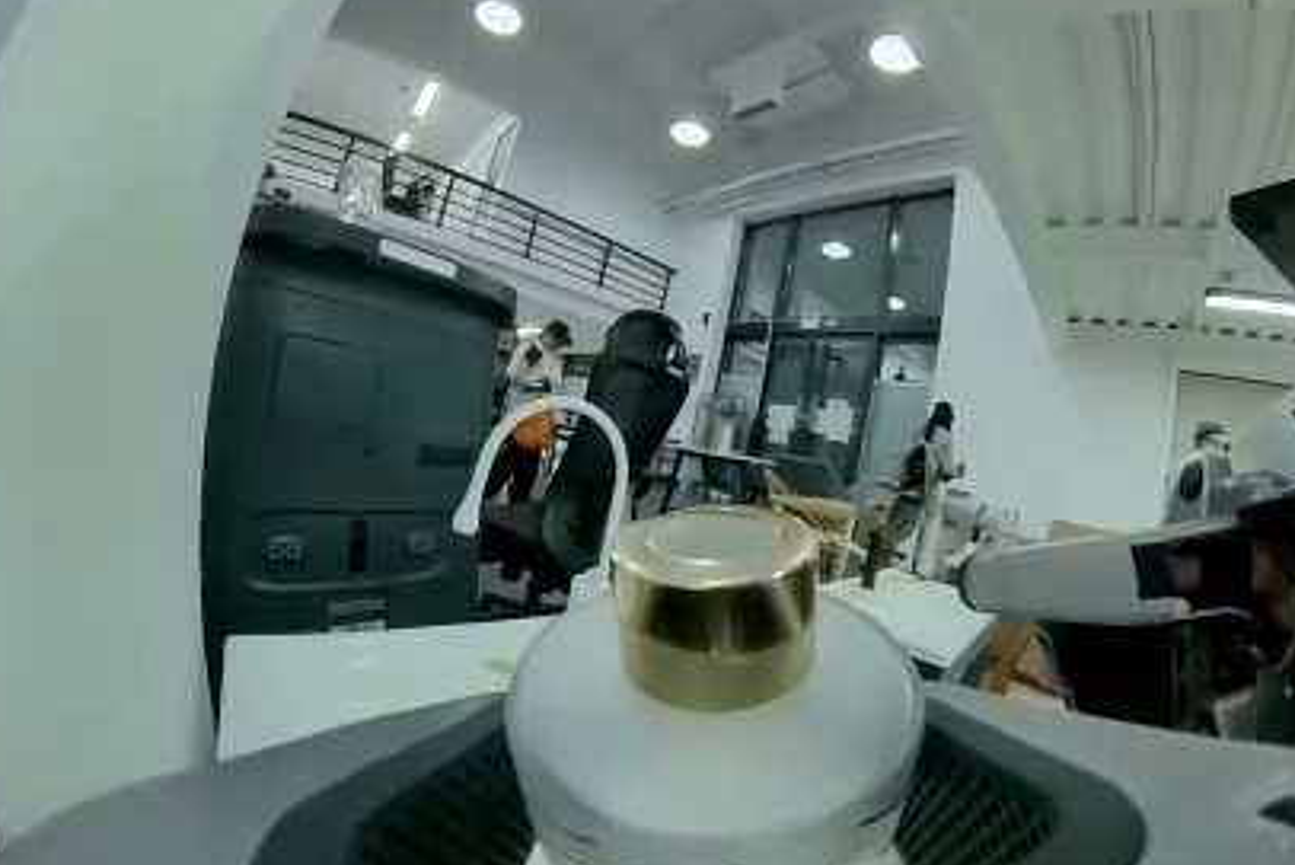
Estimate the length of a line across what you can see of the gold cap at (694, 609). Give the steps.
Physical size ~ 3.3 cm
Endpoints: (620, 609), (814, 609)
Size in pixels = 814 - 620 = 194 px
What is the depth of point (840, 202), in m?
5.630
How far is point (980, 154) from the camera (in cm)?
181.7
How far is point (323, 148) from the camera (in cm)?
359.0
